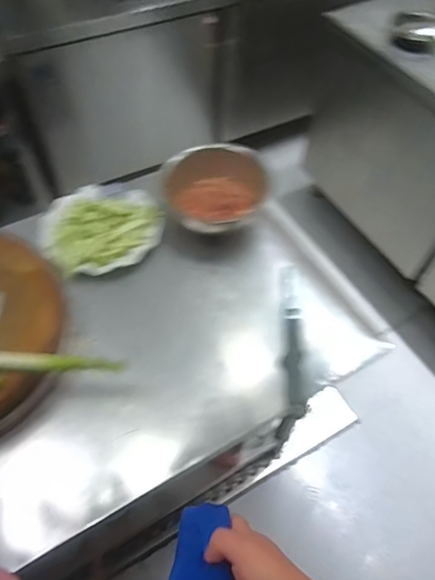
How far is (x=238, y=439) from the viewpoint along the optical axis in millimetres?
696

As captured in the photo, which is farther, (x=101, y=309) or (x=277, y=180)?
(x=277, y=180)

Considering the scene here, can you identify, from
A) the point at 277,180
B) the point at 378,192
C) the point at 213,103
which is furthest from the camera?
the point at 277,180

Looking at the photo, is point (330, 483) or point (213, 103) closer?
point (330, 483)

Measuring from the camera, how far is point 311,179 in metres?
1.994

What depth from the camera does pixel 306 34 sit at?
65.22 inches

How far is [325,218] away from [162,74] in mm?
919

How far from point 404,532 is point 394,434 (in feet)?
0.950

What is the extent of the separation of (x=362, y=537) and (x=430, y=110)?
51.77 inches

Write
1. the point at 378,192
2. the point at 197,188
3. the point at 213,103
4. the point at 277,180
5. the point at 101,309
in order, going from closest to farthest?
the point at 101,309 < the point at 197,188 < the point at 378,192 < the point at 213,103 < the point at 277,180

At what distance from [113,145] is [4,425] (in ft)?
4.679

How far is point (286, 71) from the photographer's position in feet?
5.777

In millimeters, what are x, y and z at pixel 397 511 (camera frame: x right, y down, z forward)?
(550, 674, 1347)

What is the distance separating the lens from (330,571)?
1281mm

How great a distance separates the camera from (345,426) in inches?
58.52

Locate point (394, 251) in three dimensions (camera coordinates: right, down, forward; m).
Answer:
(0.665, -0.143, 1.660)

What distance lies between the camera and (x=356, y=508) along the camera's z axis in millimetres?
1351

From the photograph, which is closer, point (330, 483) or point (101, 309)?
point (101, 309)

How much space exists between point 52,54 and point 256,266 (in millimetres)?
1074

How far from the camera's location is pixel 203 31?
1.583 m

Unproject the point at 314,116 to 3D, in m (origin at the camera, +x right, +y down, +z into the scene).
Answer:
(0.408, -0.733, 1.866)

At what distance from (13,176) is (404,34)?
140.7 cm

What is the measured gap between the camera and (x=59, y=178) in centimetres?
179.0
